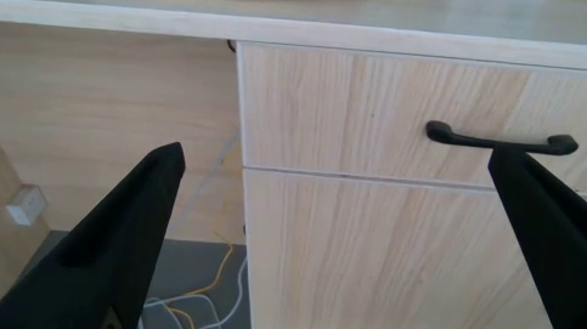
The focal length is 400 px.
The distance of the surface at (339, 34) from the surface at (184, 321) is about 109 centimetres.
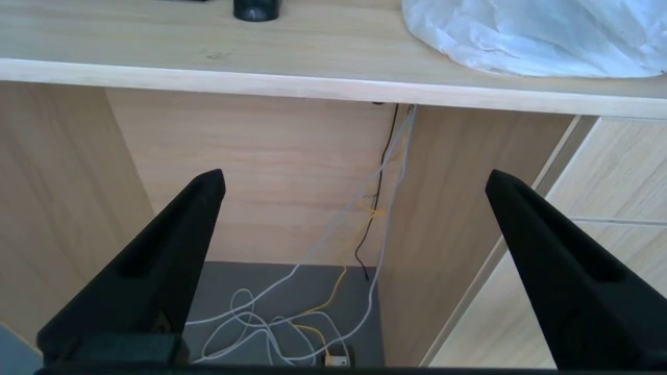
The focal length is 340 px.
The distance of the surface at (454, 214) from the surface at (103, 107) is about 87 centimetres.
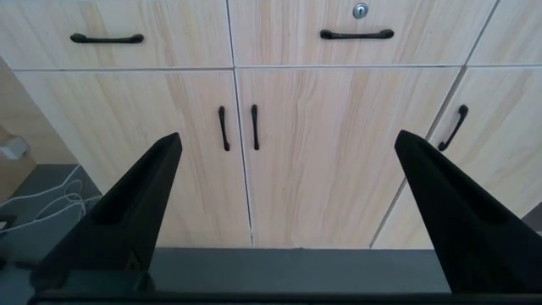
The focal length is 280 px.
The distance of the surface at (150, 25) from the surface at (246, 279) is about 91 centimetres.
